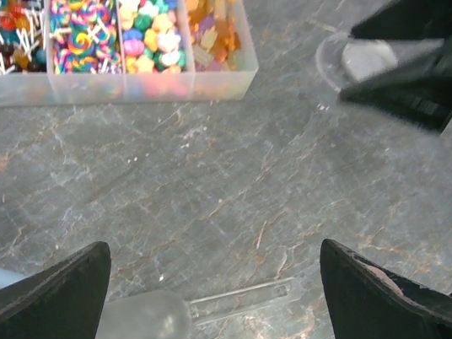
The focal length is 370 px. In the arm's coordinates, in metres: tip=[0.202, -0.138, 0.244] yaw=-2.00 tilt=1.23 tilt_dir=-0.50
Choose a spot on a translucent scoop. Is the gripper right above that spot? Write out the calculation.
Translucent scoop: at (148, 320)
Where the gripper would land: (169, 297)
Offset right in the image ≈ -0.019 m
Offset up in the image ≈ -0.022 m
Image right, in the arm's axes = (cos(yaw), sin(yaw)) = (cos(-2.00), sin(-2.00)) = (-0.416, -0.909)
Image up, in the arm's axes = (-sin(yaw), cos(yaw)) = (0.909, -0.416)
Move = offset right × image right + offset up × image up = -0.019 × (-0.416, -0.909) + (-0.022) × (0.909, -0.416) = (-0.012, 0.026) m
New position = tip + move = (0.202, -0.138) + (-0.012, 0.026) = (0.190, -0.112) m
Distance to move = √((-0.012)² + 0.026²) = 0.029 m
Lined up (within 0.02 m)? 0.029 ≥ 0.02, so no
